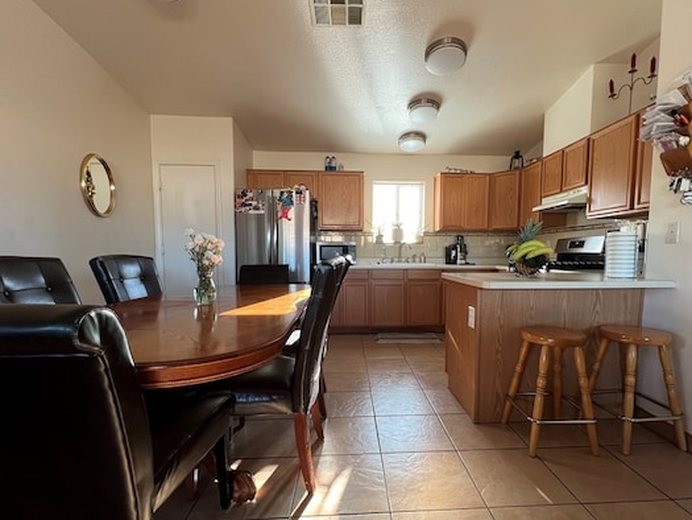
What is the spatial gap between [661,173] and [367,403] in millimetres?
2233

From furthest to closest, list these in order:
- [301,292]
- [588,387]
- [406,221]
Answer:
1. [406,221]
2. [301,292]
3. [588,387]

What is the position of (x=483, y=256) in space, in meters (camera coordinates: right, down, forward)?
(1.93, -0.04, 4.55)

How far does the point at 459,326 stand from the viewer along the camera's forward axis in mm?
2167

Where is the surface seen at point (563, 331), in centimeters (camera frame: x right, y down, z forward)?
(114, 38, 164)

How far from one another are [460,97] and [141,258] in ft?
9.68

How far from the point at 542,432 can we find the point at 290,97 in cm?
328

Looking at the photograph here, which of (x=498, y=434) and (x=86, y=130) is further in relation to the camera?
(x=86, y=130)

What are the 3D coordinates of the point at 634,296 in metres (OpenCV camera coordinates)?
(1.71, 0.22, 1.85)

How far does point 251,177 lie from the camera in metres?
4.20

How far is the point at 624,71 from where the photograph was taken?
103 inches

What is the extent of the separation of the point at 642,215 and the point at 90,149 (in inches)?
161

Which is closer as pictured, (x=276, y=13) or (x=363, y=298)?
(x=276, y=13)

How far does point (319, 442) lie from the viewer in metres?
1.74

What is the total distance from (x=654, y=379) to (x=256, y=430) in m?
2.31

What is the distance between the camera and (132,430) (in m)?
0.73

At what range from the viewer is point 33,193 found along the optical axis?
2.13 meters

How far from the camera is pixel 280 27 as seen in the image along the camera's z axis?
2.35 meters

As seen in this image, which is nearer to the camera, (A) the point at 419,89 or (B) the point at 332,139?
(A) the point at 419,89

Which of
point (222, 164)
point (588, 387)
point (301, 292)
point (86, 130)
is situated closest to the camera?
point (588, 387)

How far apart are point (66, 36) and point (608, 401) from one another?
13.9ft

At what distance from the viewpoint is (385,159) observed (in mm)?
4588

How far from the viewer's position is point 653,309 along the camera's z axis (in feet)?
5.85
